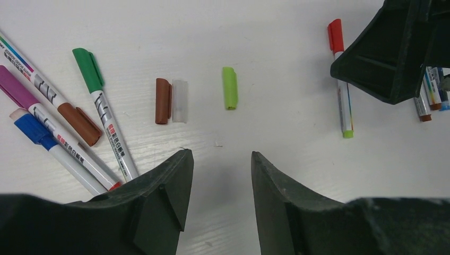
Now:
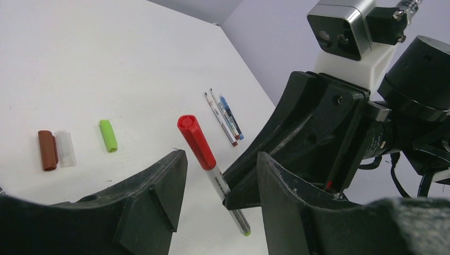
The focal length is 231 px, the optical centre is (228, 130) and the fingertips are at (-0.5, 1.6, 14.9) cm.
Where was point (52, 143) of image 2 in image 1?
[167, 94]
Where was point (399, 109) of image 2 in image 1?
out of view
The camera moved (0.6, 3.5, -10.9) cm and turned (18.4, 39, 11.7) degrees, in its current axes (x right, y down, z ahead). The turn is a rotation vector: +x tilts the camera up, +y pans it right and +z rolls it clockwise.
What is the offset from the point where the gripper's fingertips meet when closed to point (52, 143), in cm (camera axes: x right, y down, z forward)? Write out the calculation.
Match in image 1: (167, 94)
Lens distortion: small
With the camera's turn undone = (167, 94) rotated by (-18.4, -39, -11.7) degrees = (-93, 220)
Parallax in x = -93 − 52 = -145 px
Pixels from centre = -93 − 228 = -321 px
Depth = (focal length × move right − pixels from centre × move ahead) ÷ parallax = (231 × 0.6 − (-321) × (-10.9)) ÷ (-145) = (138.6 − 3498.9) ÷ (-145) = -3360.3 ÷ (-145) = 23.2 cm
Right of the camera ≈ -17.9 cm
Down from the camera ≈ 1.4 cm
From the fingertips = (right, down, depth) − fingertips = (-17.9, 1.4, 23.2) − (-0.5, 1.6, 14.9) = (-17.4, -0.2, 8.3) cm
Is that point where the fingertips would close? no
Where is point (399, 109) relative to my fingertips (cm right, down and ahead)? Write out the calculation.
Match in image 1: out of view, so can't triangulate
Estimated depth ≈ 20.2 cm
Right of the camera ≈ 15.2 cm
Down from the camera ≈ -1.9 cm
From the fingertips = (right, down, depth) − fingertips = (15.2, -1.9, 20.2) − (-0.5, 1.6, 14.9) = (15.7, -3.5, 5.3) cm
Is that point where the fingertips would close? no
